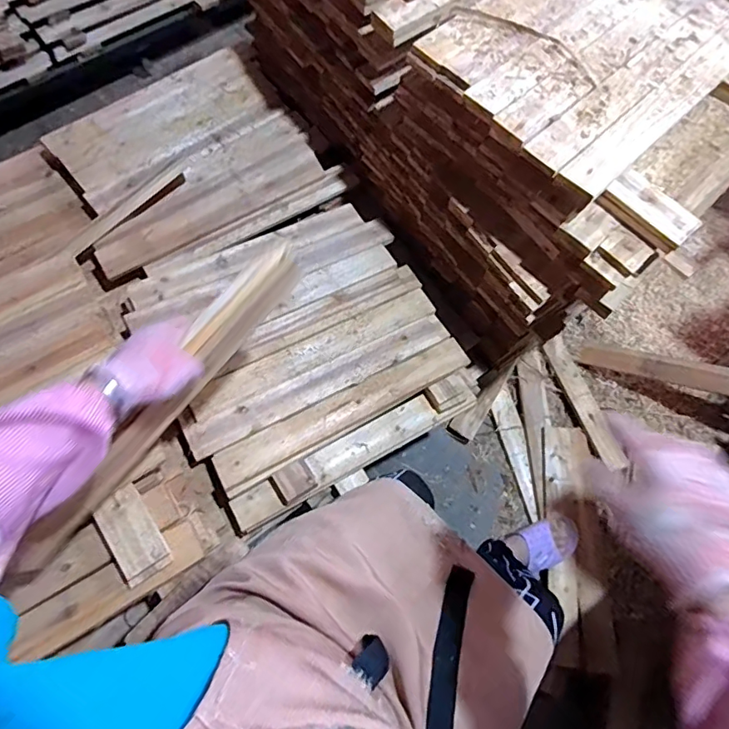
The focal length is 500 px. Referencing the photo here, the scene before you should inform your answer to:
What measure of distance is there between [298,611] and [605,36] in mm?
964

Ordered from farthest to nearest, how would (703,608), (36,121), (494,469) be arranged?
(36,121) > (494,469) > (703,608)

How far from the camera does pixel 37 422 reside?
42.7 cm

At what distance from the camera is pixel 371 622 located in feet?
1.93

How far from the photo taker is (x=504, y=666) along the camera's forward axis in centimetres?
61.1

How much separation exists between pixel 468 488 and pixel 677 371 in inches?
22.21

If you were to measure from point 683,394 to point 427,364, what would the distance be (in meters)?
0.76

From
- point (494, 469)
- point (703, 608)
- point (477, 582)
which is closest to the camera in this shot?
point (703, 608)

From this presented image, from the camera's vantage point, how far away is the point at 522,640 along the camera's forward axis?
632 mm

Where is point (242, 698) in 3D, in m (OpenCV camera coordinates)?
(-0.070, 0.192, 0.290)

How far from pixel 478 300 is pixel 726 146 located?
1.528 feet

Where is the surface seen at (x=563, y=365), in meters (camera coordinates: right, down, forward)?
(0.506, 0.003, 1.279)

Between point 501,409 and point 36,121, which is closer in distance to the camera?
point 501,409

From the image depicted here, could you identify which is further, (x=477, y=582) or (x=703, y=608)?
(x=477, y=582)

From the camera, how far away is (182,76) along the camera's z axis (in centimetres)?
117.3

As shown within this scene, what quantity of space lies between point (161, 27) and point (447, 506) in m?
1.54

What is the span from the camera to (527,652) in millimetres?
626

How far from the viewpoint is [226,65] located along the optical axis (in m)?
1.18

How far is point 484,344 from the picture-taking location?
1059mm

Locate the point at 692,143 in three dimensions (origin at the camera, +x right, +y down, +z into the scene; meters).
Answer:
(0.532, -0.358, 0.817)

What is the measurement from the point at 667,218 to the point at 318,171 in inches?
27.19

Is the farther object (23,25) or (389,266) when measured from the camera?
(23,25)

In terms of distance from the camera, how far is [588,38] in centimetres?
80.9
